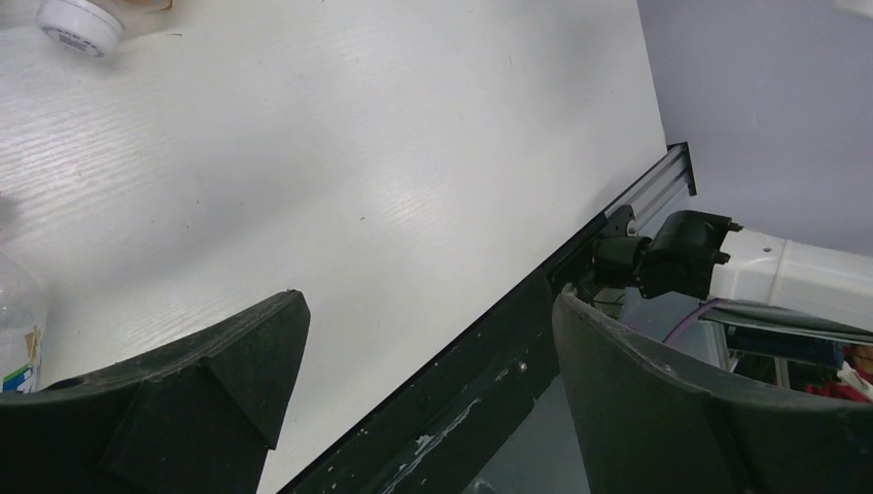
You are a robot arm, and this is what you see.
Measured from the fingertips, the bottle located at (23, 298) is 191 mm away.
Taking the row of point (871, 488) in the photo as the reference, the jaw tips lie above it.
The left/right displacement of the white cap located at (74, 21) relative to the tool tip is 170 mm to the left.
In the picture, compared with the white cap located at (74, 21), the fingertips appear lower.
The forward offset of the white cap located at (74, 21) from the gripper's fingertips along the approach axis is 132 mm.
